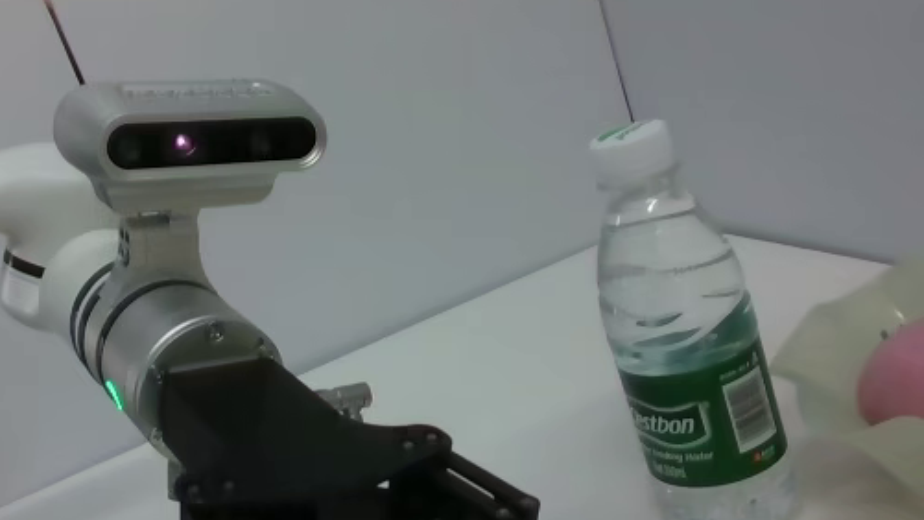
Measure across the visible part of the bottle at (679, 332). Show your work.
True size ≈ 5.7 cm
Opposite edges: (612, 349), (753, 314)
Size in pixels = √((753 - 612)² + (349 - 314)²) = 145 px
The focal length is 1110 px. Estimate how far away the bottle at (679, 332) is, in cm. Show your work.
Distance from the camera = focal length × true size / size in pixels = 1110 × 5.7 / 145 = 43.6 cm
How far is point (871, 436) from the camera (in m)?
0.43
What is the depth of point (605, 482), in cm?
56.3
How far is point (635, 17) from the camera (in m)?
0.85
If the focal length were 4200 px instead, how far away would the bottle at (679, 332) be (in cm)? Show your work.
Distance from the camera = focal length × true size / size in pixels = 4200 × 5.7 / 145 = 165.1 cm
